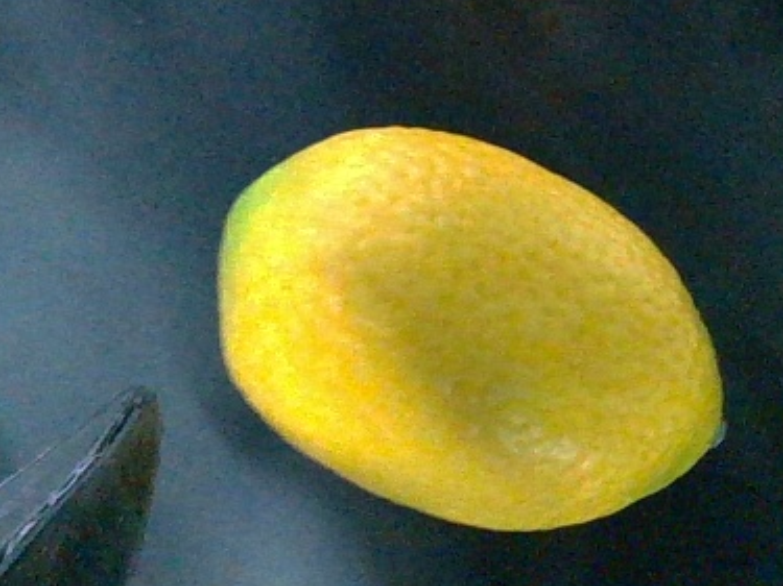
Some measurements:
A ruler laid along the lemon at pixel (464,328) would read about 3.2 inches.
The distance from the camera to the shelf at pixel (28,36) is 6.9 inches.
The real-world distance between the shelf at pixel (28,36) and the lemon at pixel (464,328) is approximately 4.8 inches.
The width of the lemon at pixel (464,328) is 2.2 inches.
